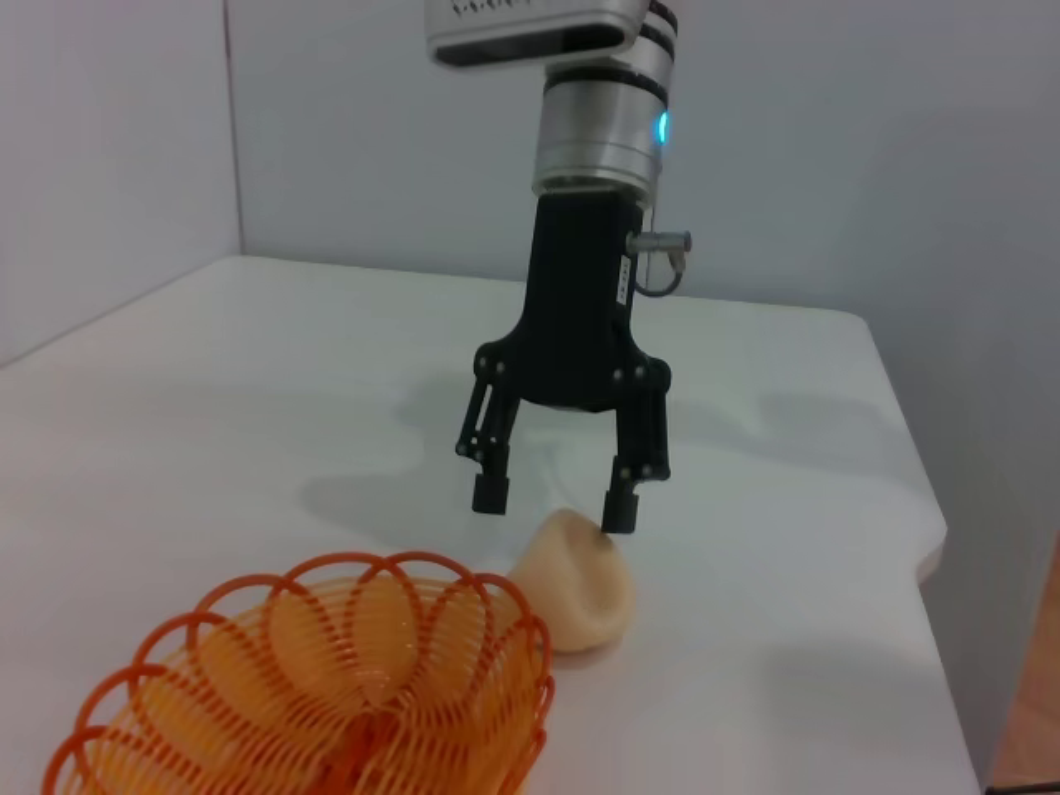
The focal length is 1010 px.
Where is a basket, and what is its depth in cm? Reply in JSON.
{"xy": [376, 674], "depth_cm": 36.2}
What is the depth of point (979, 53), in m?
0.739
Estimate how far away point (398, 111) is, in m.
0.846
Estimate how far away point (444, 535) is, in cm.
48.8
